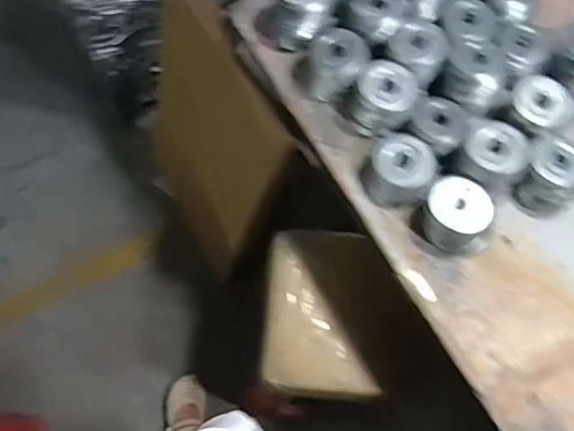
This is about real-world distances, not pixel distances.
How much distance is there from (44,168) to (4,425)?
0.80 metres

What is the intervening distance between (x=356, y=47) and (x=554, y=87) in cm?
30.5

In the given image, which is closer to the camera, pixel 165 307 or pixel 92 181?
pixel 165 307

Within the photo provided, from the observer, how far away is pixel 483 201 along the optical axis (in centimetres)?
78.4

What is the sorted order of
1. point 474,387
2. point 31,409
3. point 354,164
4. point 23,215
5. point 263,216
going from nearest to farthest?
point 474,387 < point 354,164 < point 263,216 < point 31,409 < point 23,215

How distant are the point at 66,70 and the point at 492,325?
66.76 inches

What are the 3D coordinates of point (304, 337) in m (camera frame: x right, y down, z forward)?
(0.030, 0.209, 0.963)

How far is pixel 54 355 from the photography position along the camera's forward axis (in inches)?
55.24

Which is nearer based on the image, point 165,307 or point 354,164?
point 354,164

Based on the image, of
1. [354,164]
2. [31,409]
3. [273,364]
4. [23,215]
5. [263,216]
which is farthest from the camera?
[23,215]

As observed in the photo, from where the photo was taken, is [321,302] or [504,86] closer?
[504,86]

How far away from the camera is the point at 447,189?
2.565ft

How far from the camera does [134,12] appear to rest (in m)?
1.32

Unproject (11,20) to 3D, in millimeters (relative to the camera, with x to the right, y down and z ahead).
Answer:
(-939, -663, 1903)

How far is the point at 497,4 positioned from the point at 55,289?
1.20 meters

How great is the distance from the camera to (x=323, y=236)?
992 millimetres

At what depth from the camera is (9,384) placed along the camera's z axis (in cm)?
135.9

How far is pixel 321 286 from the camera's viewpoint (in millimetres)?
1013

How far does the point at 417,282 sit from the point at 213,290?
32.95 inches

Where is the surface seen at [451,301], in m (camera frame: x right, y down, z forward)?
(0.230, 0.120, 0.780)

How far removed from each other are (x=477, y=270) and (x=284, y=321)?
341 mm

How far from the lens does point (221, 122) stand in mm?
1310

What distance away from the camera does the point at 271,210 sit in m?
1.12
